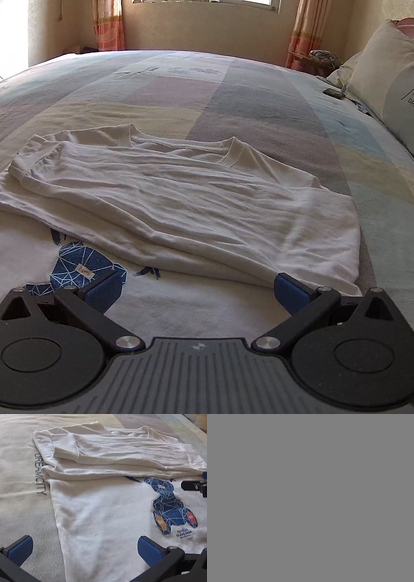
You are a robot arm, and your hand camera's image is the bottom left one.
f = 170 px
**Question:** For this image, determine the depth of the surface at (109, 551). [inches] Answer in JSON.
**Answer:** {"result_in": 8.0}

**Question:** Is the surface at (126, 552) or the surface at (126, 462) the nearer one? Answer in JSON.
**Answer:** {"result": "surface at (126, 552)"}

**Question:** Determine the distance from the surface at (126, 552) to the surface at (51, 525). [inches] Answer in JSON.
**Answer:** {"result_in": 4.1}

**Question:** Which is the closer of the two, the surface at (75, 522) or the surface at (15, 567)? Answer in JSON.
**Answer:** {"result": "surface at (15, 567)"}

